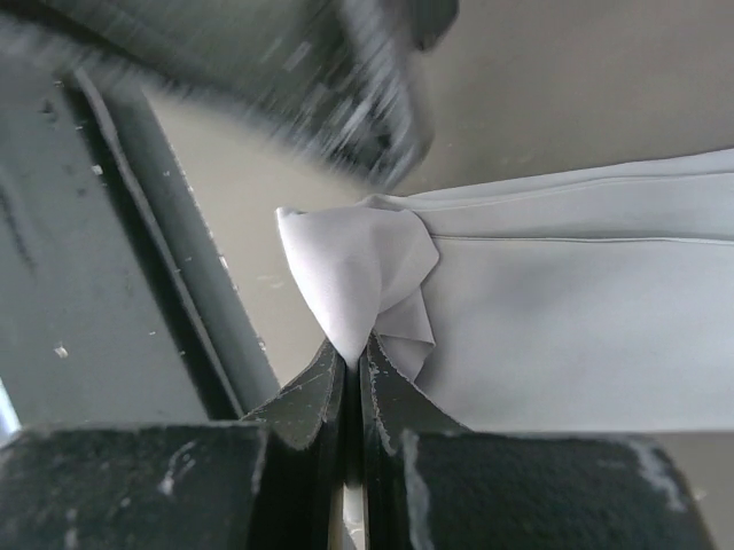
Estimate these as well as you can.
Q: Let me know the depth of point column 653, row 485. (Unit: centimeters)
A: 3.1 centimeters from the camera.
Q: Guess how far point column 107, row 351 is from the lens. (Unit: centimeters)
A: Maybe 20.9 centimeters.
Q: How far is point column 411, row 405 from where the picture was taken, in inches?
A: Around 3.4 inches.
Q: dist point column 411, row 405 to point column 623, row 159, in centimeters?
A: ~10.2 centimeters
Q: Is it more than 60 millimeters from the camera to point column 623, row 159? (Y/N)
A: Y
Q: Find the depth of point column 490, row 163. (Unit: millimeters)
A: It's roughly 146 millimeters from the lens.
